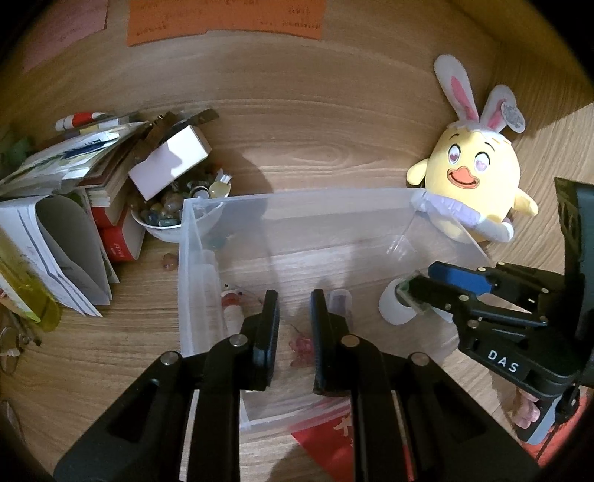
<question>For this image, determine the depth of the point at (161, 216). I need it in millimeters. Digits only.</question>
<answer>177</answer>
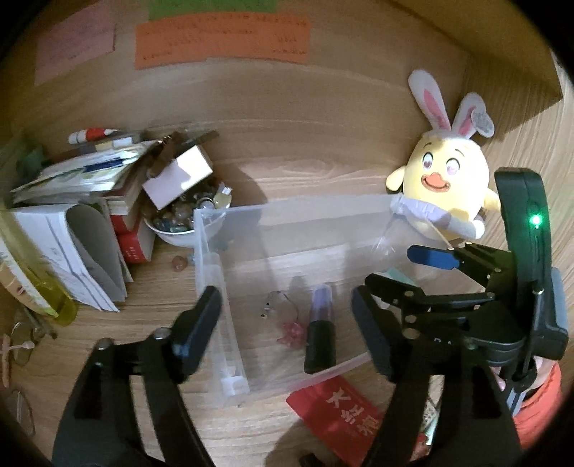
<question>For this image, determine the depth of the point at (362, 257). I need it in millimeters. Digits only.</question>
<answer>279</answer>
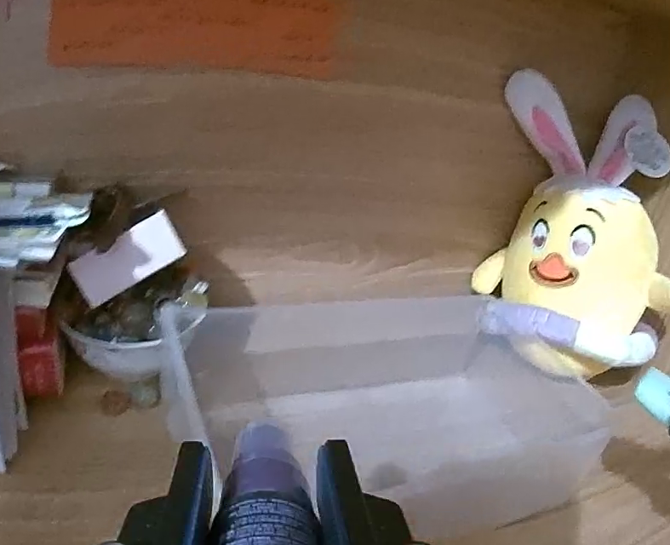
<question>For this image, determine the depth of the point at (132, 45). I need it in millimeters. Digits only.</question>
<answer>322</answer>
